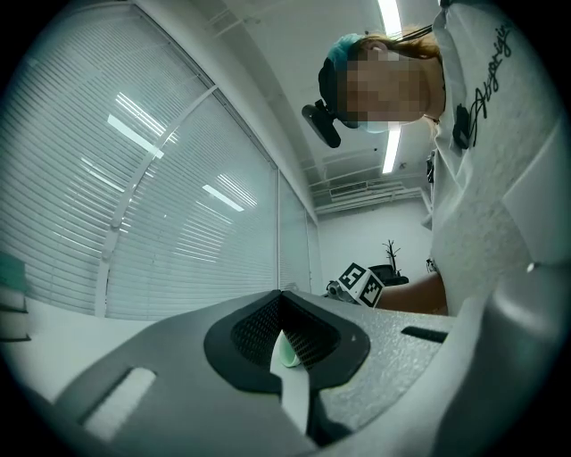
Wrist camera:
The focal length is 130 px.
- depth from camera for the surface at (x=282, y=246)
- That's 1.35 meters.
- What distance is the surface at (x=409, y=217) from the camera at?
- Close to 2.75 meters.
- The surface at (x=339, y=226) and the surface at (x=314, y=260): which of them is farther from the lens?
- The surface at (x=339, y=226) is the farther one.
